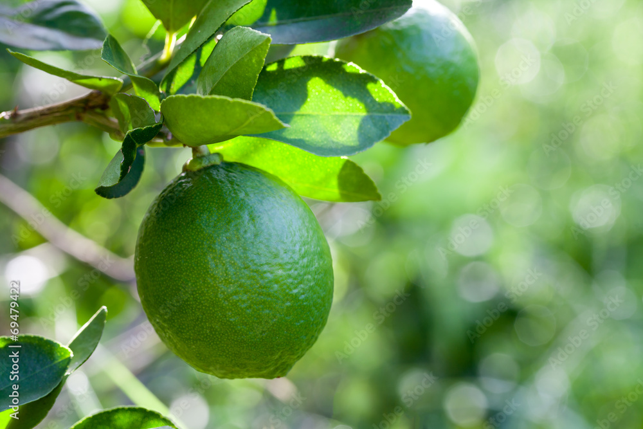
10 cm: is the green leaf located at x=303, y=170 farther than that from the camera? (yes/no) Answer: Yes.
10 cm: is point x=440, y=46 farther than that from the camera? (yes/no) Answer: Yes.
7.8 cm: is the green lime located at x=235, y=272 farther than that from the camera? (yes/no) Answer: Yes.
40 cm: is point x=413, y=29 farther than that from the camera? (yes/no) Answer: No.
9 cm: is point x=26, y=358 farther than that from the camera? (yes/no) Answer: Yes.
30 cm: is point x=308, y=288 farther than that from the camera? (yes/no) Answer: No.
